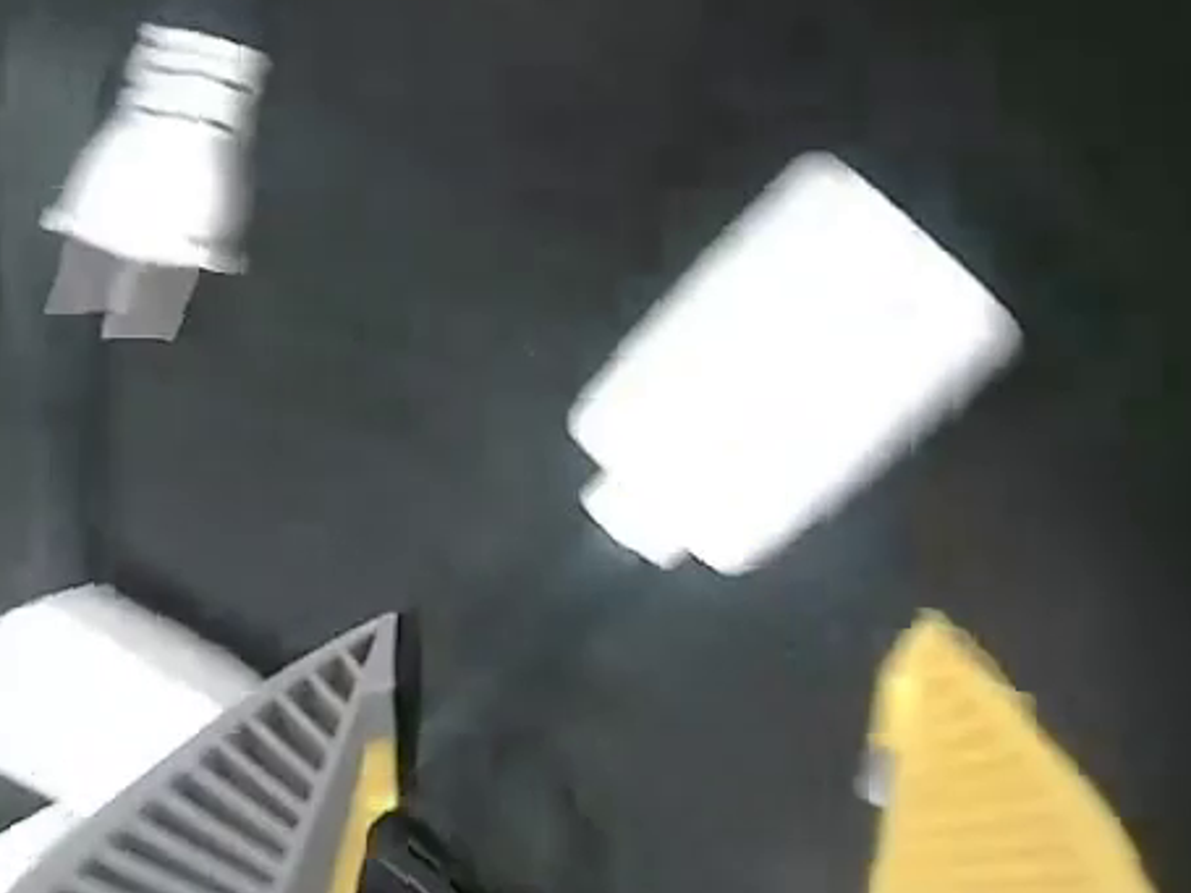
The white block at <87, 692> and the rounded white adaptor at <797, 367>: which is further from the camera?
white block
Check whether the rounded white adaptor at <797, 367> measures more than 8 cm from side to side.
no
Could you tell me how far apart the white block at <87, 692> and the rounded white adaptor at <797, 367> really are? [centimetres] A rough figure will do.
13
